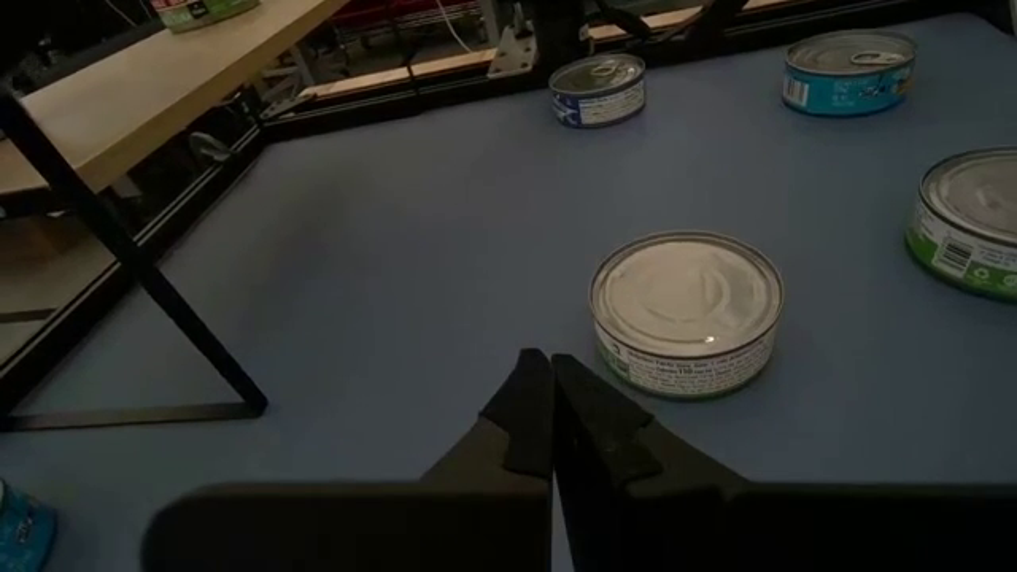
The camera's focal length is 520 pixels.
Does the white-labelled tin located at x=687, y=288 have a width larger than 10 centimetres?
no

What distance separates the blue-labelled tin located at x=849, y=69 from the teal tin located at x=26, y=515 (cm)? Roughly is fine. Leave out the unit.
55

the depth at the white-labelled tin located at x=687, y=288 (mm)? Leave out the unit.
237

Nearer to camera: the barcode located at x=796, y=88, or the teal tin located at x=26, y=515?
teal tin

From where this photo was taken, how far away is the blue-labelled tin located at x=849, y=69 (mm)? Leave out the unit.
363

